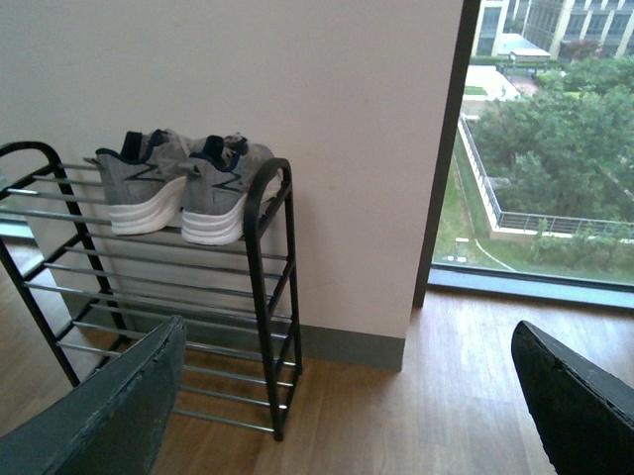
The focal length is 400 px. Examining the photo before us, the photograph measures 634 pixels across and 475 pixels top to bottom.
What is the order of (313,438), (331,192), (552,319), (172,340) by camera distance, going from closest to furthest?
(172,340), (331,192), (313,438), (552,319)

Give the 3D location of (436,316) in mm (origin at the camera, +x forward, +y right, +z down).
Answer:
(1146, 346, 215)

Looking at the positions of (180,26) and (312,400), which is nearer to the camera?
(180,26)

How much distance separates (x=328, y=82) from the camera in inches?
22.45

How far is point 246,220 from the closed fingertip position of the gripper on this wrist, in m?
0.39

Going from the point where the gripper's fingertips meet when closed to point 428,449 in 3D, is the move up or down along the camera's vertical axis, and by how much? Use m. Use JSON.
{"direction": "down", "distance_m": 0.407}

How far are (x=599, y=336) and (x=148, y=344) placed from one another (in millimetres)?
1288

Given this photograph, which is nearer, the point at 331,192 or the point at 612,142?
the point at 331,192

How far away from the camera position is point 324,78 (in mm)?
568

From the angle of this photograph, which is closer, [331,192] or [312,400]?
[331,192]

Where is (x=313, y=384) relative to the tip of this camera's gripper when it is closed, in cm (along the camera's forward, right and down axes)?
(84.5, -1.7, 31.9)

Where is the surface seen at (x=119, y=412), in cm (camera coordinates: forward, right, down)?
(7.1, -3.6, 3.1)

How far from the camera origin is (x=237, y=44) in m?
0.56

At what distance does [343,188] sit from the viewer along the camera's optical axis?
670 millimetres

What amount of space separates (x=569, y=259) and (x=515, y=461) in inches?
24.16

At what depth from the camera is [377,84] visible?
1.852 ft

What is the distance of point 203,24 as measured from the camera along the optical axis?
55.5 cm

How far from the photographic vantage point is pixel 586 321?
1111 mm

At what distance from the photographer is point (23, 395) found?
3.111 feet

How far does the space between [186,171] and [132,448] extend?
48.2 cm

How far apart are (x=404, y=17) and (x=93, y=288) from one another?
2.897 ft

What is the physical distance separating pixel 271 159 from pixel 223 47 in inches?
7.22

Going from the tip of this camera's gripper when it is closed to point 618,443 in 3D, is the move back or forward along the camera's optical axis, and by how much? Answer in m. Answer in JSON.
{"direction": "back", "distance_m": 0.032}

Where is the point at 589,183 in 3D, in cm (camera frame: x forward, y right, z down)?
(98.7, 68.8, -14.9)

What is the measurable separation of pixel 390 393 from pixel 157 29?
33.73 inches

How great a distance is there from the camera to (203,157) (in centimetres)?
50.4

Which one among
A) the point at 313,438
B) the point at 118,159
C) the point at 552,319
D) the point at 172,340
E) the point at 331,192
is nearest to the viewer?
the point at 172,340
